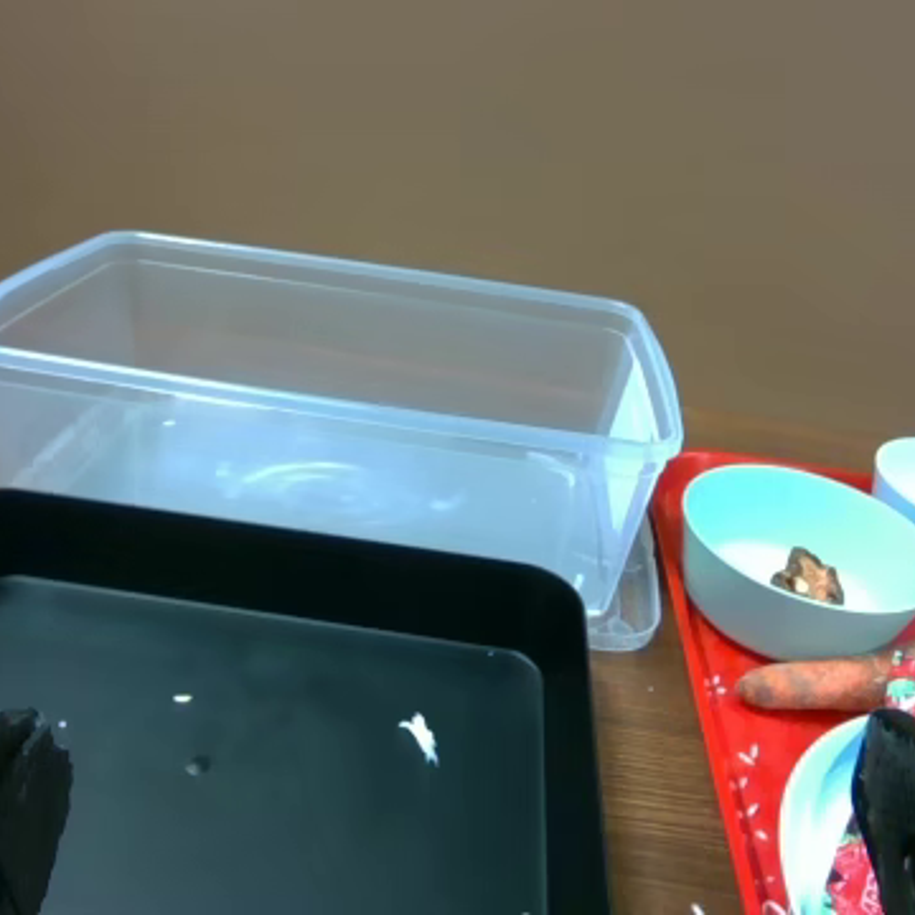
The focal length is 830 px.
To center on the black tray seen at (158,687), the arm must translate left.
The fingertips would come level with the black tray seen at (158,687) after a forward move of 17.5 centimeters.
